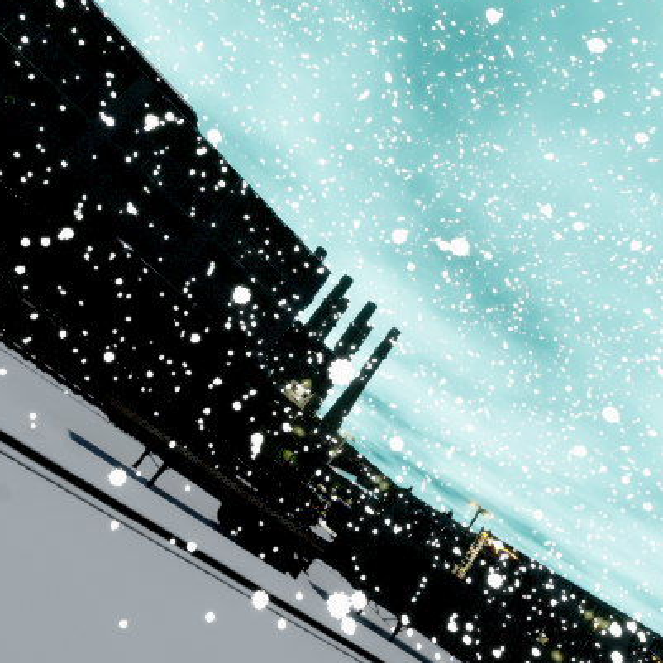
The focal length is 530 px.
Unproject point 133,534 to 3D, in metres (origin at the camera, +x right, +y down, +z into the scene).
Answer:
(-4.38, 4.42, 11.49)

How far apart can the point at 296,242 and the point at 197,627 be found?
92.2 feet

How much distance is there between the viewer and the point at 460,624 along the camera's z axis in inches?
988

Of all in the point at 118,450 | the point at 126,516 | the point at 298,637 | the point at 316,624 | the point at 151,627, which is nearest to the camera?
the point at 151,627

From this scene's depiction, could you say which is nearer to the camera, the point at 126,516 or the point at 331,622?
the point at 126,516

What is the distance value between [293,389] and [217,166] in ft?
94.4

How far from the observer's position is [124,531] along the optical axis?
37.0 ft

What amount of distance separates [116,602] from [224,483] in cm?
980

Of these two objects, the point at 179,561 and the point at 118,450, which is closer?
the point at 179,561

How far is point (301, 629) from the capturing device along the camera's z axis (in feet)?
48.0

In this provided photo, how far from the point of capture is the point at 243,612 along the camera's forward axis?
12256mm

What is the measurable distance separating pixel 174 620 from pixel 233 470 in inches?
825

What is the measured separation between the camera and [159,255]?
1201 inches

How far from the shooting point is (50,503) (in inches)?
381

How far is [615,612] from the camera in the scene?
85.1 m

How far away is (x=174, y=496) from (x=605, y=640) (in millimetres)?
89675

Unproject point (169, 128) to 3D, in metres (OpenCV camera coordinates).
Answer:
(-9.57, -11.90, 29.76)

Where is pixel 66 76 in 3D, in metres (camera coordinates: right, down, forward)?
(-14.18, -13.58, 26.66)

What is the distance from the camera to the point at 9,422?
11221 millimetres

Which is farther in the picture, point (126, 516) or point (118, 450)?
point (118, 450)

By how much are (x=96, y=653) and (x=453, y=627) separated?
6698 mm

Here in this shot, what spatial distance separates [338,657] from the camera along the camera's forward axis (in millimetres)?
14743

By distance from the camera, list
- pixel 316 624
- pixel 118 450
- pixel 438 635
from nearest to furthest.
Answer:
pixel 316 624
pixel 118 450
pixel 438 635
